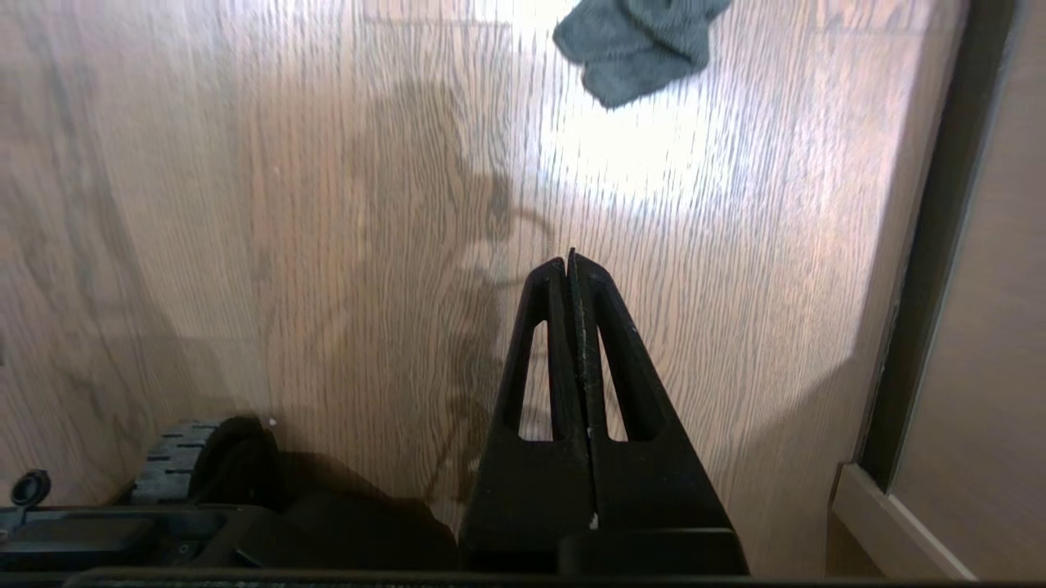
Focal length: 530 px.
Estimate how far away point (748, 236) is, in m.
0.490
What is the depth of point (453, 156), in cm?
47.8
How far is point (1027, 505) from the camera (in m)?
0.356
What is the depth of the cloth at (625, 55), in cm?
43.4
